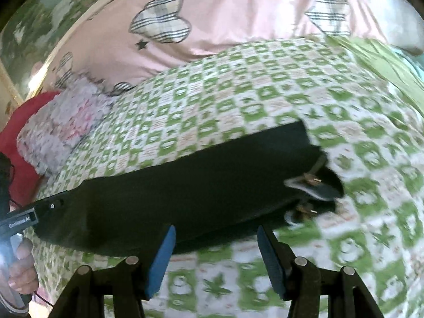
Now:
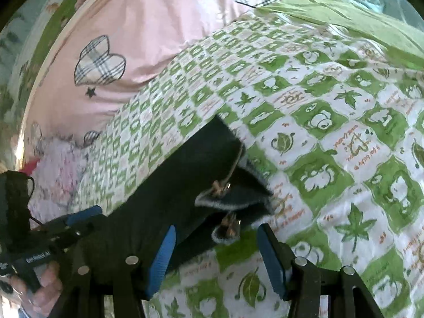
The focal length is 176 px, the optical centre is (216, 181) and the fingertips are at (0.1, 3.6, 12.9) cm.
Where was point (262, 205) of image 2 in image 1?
[334, 203]
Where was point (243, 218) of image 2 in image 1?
[317, 208]
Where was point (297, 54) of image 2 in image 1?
[360, 96]
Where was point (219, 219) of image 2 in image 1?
[294, 205]
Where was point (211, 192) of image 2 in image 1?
[303, 180]
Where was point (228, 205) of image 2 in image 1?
[315, 194]
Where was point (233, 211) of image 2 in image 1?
[309, 202]
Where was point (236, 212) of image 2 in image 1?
[311, 203]
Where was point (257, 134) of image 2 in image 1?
[325, 148]
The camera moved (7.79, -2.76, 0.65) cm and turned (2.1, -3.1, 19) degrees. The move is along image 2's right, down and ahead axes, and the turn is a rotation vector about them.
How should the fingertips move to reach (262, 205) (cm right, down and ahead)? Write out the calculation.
In image 1: (334, 203)
Lens distortion: too large to triangulate
Depth by eye ≈ 11.5 cm
Right of the camera = (x - centre x) · depth / focal length = (262 - 216) · 11.5 / 176 = 3.0 cm
Down from the camera = (y - centre y) · depth / focal length = (205 - 181) · 11.5 / 176 = 1.6 cm
Offset = (right, down, depth) - fingertips = (3.0, 1.6, 11.5) - (0.1, 3.6, 12.9) = (2.9, -2.0, -1.4) cm
If I closed now, would that point be between the fingertips? no
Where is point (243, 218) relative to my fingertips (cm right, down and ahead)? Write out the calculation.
In image 1: (317, 208)
Lens distortion: too large to triangulate
Depth by eye ≈ 12.2 cm
Right of the camera = (x - centre x) · depth / focal length = (243 - 216) · 12.2 / 176 = 1.9 cm
Down from the camera = (y - centre y) · depth / focal length = (218 - 181) · 12.2 / 176 = 2.6 cm
Offset = (right, down, depth) - fingertips = (1.9, 2.6, 12.2) - (0.1, 3.6, 12.9) = (1.8, -1.0, -0.7) cm
If I closed now, would that point be between the fingertips? maybe
